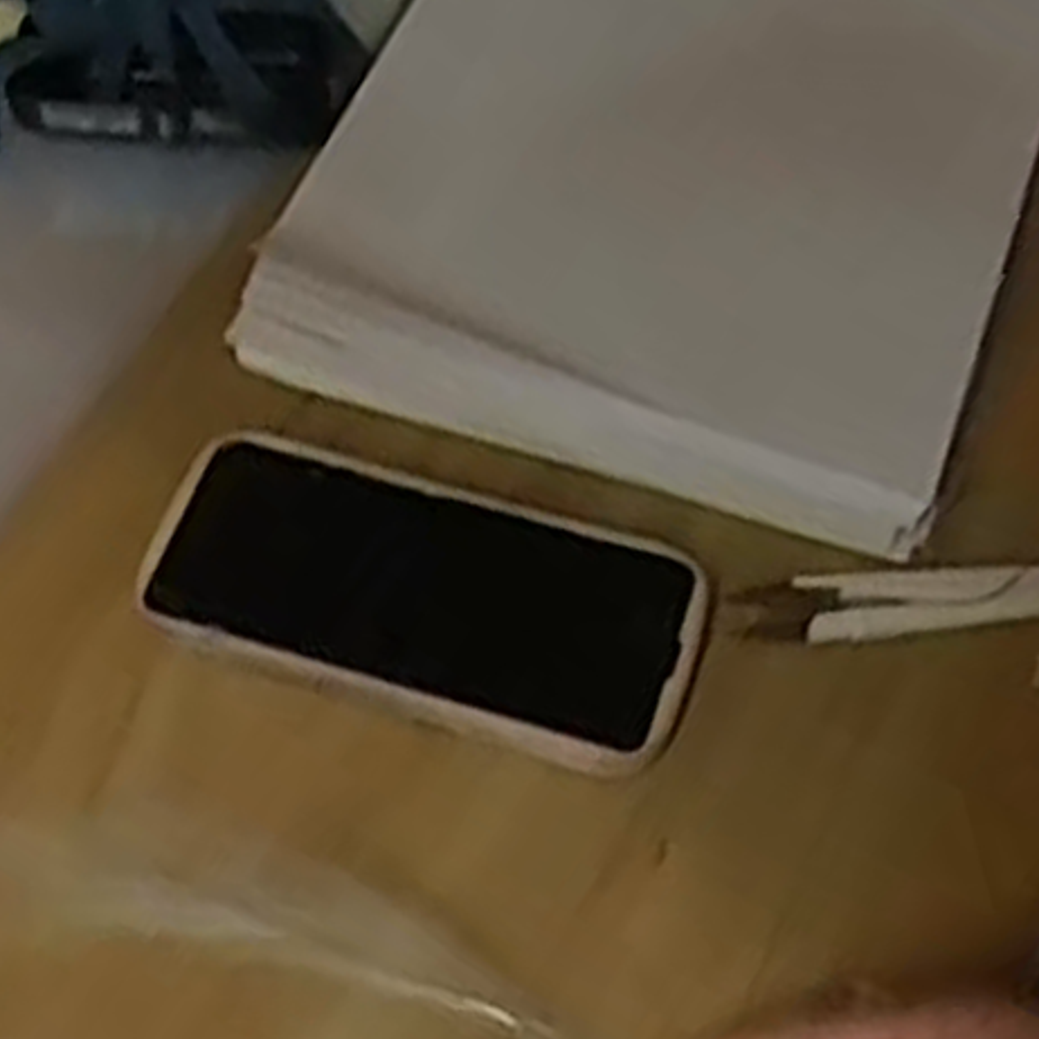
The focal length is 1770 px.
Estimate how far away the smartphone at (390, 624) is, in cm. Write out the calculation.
Opposite edges: (165, 522), (694, 682)
True span parallel to the image plane: about 16.3 cm
Span in pixels = sqrt((694 - 165)^2 + (682 - 522)^2) = 553 px
Distance from the camera = focal length * true span / span in pixels = 1770 * 16.3 / 553 = 52.2 cm
